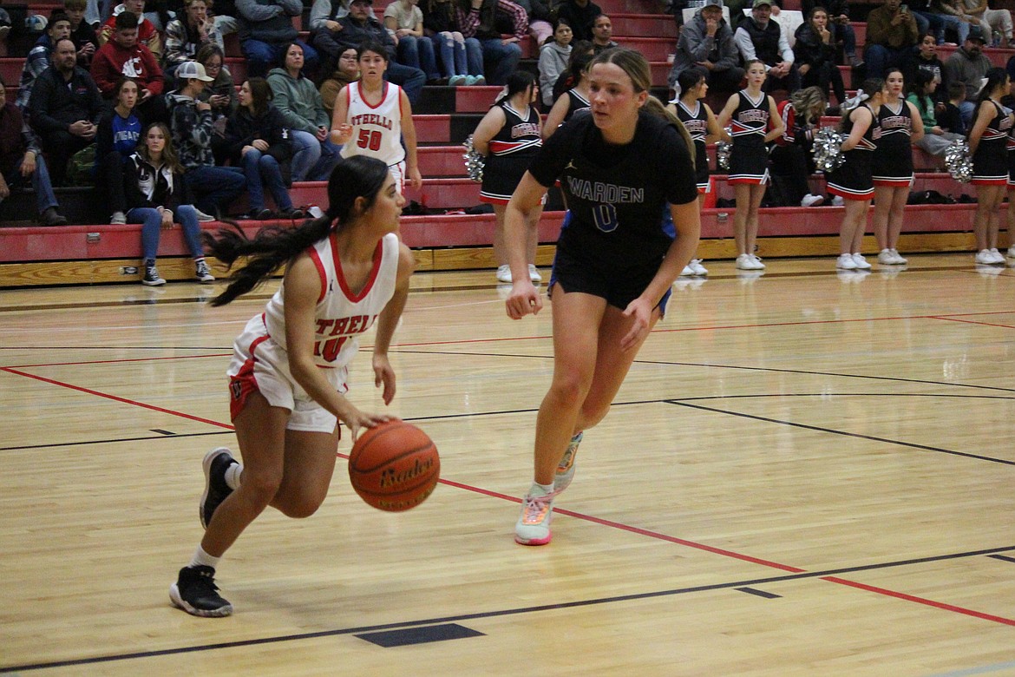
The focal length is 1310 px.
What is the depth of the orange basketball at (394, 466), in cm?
318.0
